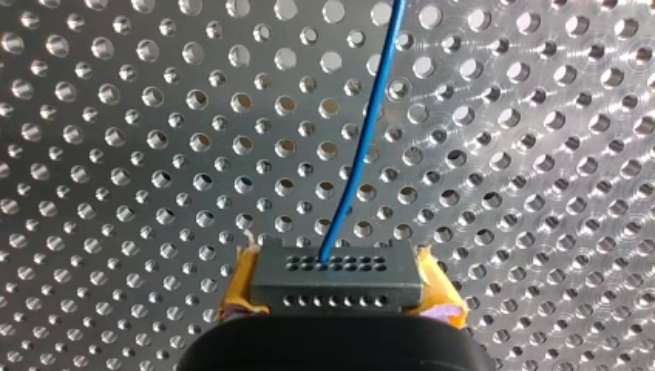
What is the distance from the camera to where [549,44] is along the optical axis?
198mm

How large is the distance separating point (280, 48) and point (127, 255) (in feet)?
0.443

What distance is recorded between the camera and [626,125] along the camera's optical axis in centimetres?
20.8

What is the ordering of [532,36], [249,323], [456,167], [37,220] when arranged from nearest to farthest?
1. [249,323]
2. [532,36]
3. [456,167]
4. [37,220]

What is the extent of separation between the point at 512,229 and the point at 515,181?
2.5 cm

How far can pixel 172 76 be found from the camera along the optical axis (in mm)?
210

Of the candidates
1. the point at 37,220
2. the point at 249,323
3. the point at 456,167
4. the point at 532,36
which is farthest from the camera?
the point at 37,220

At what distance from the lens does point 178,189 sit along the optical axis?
0.229 metres

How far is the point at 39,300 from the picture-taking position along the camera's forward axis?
10.26 inches

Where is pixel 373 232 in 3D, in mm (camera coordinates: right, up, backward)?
(22, -17, -235)

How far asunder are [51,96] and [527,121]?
0.708 ft

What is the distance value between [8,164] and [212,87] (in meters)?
0.111

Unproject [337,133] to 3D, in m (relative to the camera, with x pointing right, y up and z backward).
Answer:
(0.004, 0.030, -0.215)

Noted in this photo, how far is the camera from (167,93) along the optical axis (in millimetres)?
210

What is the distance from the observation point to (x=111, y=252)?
245mm

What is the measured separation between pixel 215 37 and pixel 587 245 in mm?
203

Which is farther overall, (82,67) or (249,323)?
(82,67)

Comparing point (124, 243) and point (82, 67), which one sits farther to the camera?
point (124, 243)

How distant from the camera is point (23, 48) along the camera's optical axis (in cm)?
20.5

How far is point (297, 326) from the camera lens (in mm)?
89

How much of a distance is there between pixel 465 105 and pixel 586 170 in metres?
0.068

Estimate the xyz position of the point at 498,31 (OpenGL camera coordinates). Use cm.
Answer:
(7.0, 6.9, -19.5)

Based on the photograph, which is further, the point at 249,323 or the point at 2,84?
the point at 2,84
